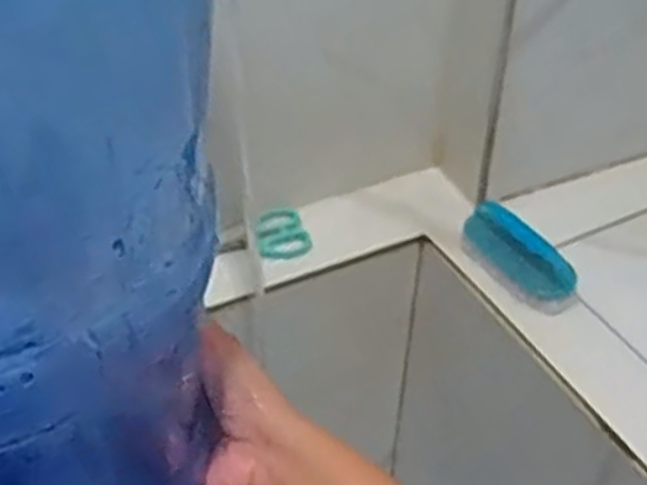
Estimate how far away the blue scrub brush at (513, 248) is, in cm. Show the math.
Edges: (470, 212), (570, 300)
Physical span across the line of sight ≈ 11.7 cm
Span in the image = sqrt((570 - 470)^2 + (300 - 212)^2) = 133 px
Focal length ≈ 910 px
Depth = focal length * physical span / span in the image = 910 * 11.7 / 133 = 80.1 cm
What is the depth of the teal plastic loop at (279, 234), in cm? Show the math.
Edges: (252, 236), (311, 236)
Physical span across the line of sight ≈ 5.3 cm
Span in the image = 311 - 252 = 59 px
Depth = focal length * physical span / span in the image = 910 * 5.3 / 59 = 81.7 cm
